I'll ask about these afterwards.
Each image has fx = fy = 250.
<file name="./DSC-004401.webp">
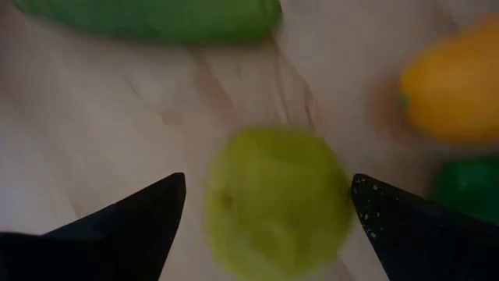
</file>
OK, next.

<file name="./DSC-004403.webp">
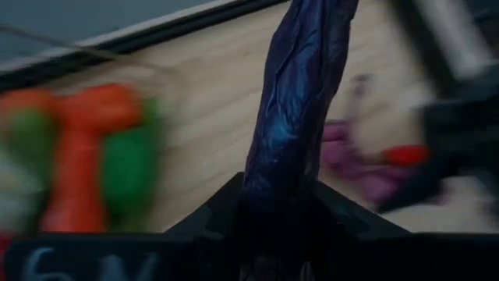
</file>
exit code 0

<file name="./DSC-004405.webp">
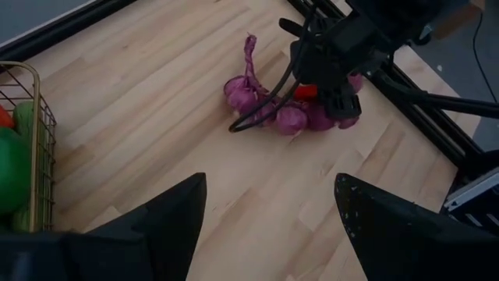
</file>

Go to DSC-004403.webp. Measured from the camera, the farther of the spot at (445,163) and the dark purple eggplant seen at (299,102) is the spot at (445,163).
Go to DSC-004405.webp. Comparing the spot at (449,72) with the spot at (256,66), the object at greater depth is the spot at (449,72).
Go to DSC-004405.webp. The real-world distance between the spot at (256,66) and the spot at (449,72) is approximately 232.9 cm.
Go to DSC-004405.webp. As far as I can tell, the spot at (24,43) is 37.3 cm from the camera.
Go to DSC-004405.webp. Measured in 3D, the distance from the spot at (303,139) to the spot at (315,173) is 6.9 cm.
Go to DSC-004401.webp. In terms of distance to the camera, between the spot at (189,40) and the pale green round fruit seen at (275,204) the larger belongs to the spot at (189,40).
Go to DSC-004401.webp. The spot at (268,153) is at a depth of 11.8 cm.
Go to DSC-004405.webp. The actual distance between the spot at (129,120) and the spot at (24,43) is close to 18.4 cm.
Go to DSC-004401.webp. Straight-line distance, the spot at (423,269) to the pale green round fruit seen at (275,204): 5.6 cm.
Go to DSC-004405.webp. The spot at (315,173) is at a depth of 47.3 cm.
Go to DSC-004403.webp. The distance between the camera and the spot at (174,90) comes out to 38.3 cm.
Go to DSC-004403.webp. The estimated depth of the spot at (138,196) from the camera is 24.7 cm.
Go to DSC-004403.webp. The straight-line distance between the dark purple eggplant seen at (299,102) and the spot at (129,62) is 37.2 cm.
